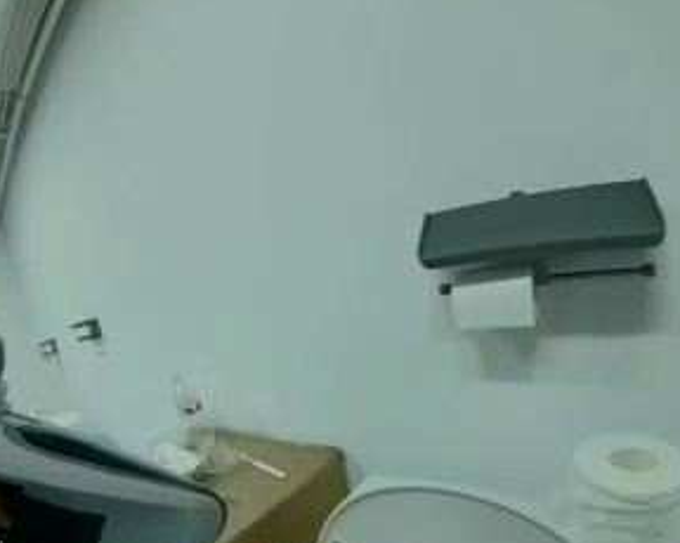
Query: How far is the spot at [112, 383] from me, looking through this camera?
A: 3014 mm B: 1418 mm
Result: B: 1418 mm
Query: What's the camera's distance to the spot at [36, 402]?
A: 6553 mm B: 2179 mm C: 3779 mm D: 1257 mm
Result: B: 2179 mm
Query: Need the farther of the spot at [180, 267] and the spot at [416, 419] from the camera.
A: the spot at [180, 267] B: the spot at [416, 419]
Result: A: the spot at [180, 267]
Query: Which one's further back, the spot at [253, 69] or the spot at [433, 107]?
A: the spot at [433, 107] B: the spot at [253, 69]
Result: B: the spot at [253, 69]
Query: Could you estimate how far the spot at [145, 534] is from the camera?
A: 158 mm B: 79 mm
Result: B: 79 mm
